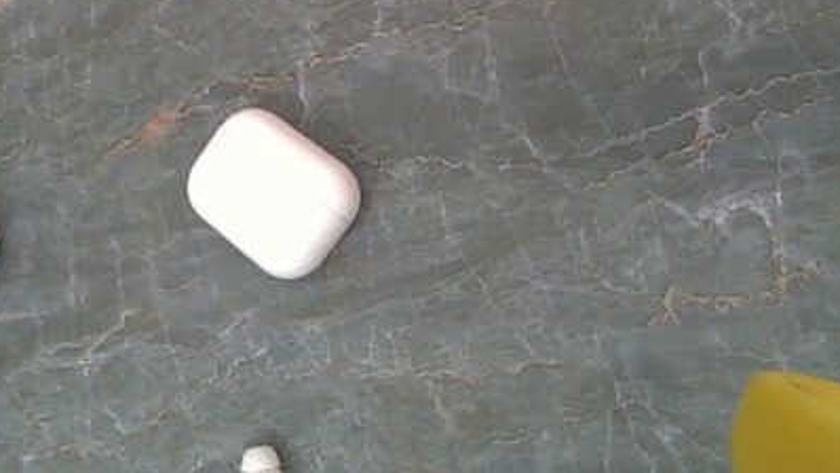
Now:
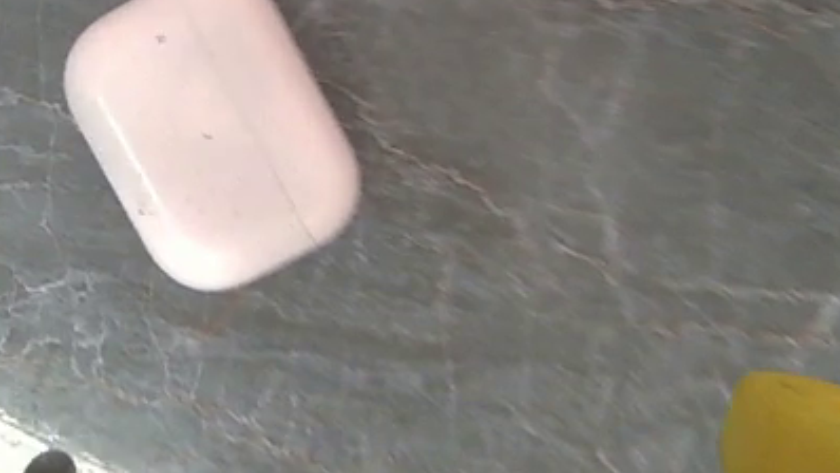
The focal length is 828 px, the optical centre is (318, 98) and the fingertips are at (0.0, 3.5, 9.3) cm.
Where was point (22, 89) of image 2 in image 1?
[181, 228]
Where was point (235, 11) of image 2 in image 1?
[255, 124]
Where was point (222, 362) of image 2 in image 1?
[338, 330]
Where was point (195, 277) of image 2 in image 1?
[286, 266]
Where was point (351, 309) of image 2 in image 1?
[398, 263]
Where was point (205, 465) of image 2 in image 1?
[355, 402]
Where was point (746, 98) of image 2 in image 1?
[568, 29]
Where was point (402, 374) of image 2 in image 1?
[446, 289]
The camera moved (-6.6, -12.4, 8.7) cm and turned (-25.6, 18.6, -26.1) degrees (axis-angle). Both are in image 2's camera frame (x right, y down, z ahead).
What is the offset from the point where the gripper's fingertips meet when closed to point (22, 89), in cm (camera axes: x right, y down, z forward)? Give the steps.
In image 1: (181, 228)
Lens distortion: small
Corrected for the turn = (181, 228) rotated by (25.6, -18.6, 26.1) degrees = (-92, -307)
Disparity in y = -307 - 89 = -396 px
Pixels from centre = -307 - 98 = -405 px
Depth = (focal length * move down - pixels from centre * move ahead) / disparity = (828 * (-12.4) - (-405) * 8.7) / (-396) = (-10267.2 - (-3523.5)) / (-396) = -6743.7 / (-396) = 17.0 cm
Right of the camera = (x - centre x) * depth / focal length = (22 - 318) * 17.0 / 828 = -6.1 cm
Down from the camera = (y - centre y) * depth / focal length = (89 - 98) * 17.0 / 828 = -0.2 cm
From the fingertips = (right, down, depth) - fingertips = (-6.1, -0.2, 17.0) - (0.0, 3.5, 9.3) = (-6.1, -3.7, 7.7) cm
If I closed now, would that point be between the fingertips? no
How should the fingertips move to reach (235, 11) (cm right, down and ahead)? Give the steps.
In image 1: (255, 124)
Lens distortion: small
Corrected for the turn = (255, 124) rotated by (25.6, -18.6, 26.1) degrees = (40, -380)
Disparity in y = -380 - 11 = -391 px
Pixels from centre = -380 - 98 = -478 px
Depth = (focal length * move down - pixels from centre * move ahead) / disparity = (828 * (-12.4) - (-478) * 8.7) / (-391) = (-10267.2 - (-4158.6)) / (-391) = -6108.6 / (-391) = 15.6 cm
Right of the camera = (x - centre x) * depth / focal length = (235 - 318) * 15.6 / 828 = -1.6 cm
Down from the camera = (y - centre y) * depth / focal length = (11 - 98) * 15.6 / 828 = -1.6 cm
From the fingertips = (right, down, depth) - fingertips = (-1.6, -1.6, 15.6) - (0.0, 3.5, 9.3) = (-1.6, -5.1, 6.3) cm
If I closed now, would that point be between the fingertips? no
